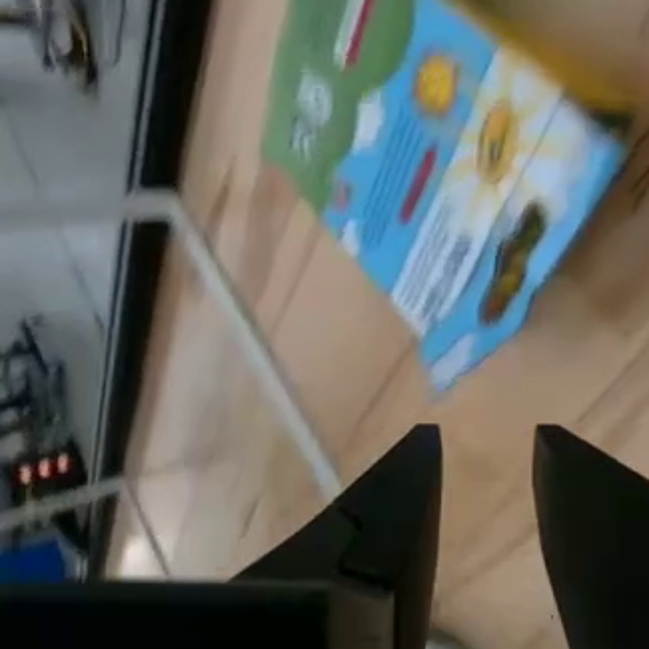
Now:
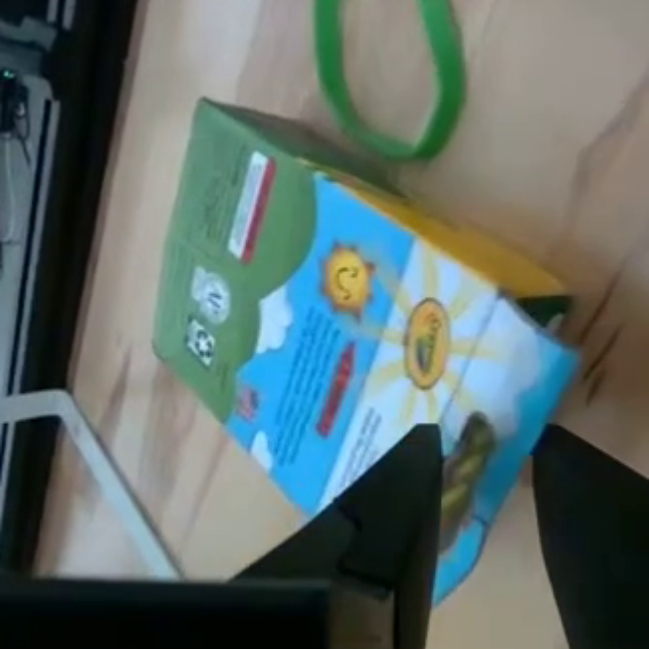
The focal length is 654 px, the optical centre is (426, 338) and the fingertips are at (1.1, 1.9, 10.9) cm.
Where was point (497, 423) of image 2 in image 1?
[545, 208]
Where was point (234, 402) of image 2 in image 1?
[330, 195]
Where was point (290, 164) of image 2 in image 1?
out of view
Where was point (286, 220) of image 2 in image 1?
[386, 29]
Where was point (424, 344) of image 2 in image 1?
[495, 144]
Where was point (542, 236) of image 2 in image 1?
[614, 50]
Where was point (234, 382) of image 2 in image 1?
[331, 177]
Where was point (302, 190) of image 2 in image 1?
[402, 0]
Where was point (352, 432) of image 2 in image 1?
[428, 219]
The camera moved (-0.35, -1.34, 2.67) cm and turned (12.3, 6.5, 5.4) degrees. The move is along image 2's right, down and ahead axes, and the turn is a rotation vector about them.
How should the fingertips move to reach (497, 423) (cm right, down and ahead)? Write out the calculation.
Same point in image 1: (545, 208)
Lens distortion: small
Without the rotation = (545, 208) rotated by (-12.3, -6.5, -5.4) degrees = (462, 344)
Parallax in y = 344 − 423 = -79 px
Pixels from centre = 344 − 338 = 6 px
Depth = (focal length × move down − pixels from centre × move ahead) ÷ parallax = (654 × (-1.34) − 6 × 2.67) ÷ (-79) = (-876.36 − 16.02) ÷ (-79) = -892.38 ÷ (-79) = 11.3 cm
Right of the camera = (x − centre x) × depth ÷ focal length = (497 − 426) × 11.3 ÷ 654 = 1.2 cm
Down from the camera = (y − centre y) × depth ÷ focal length = (423 − 338) × 11.3 ÷ 654 = 1.5 cm
From the fingertips = (right, down, depth) − fingertips = (1.2, 1.5, 11.3) − (1.1, 1.9, 10.9) = (0.1, -0.4, 0.4) cm
Between the fingers? yes
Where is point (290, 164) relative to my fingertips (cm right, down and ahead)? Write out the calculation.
Same point in image 1: out of view, so can't triangulate
Depth ≈ 13.7 cm
Right of the camera = (x − centre x) × depth ÷ focal length = (290 − 426) × 13.7 ÷ 654 = -2.8 cm
Down from the camera = (y − centre y) × depth ÷ focal length = (164 − 338) × 13.7 ÷ 654 = -3.6 cm
From the fingertips = (right, down, depth) − fingertips = (-2.8, -3.6, 13.7) − (1.1, 1.9, 10.9) = (-3.9, -5.5, 2.8) cm
Between the fingers? no
